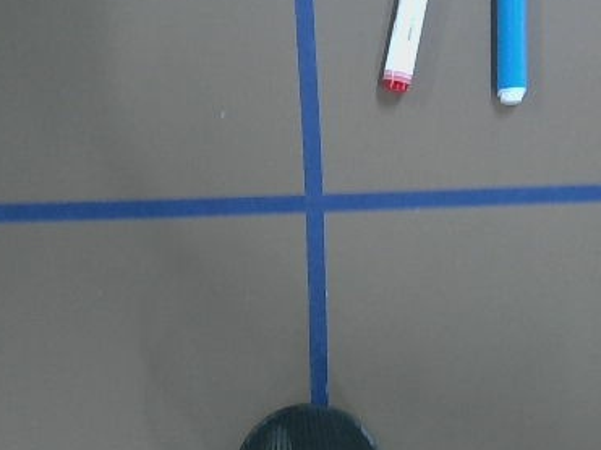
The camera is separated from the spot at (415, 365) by 406 mm.
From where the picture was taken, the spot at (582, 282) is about 405 mm away.
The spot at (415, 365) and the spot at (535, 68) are 173 mm apart.
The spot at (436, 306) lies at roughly 404 mm from the camera.
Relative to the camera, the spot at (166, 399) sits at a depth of 403 mm.
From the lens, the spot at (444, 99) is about 393 mm away.
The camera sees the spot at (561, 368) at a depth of 409 mm.
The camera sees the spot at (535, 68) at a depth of 393 mm.
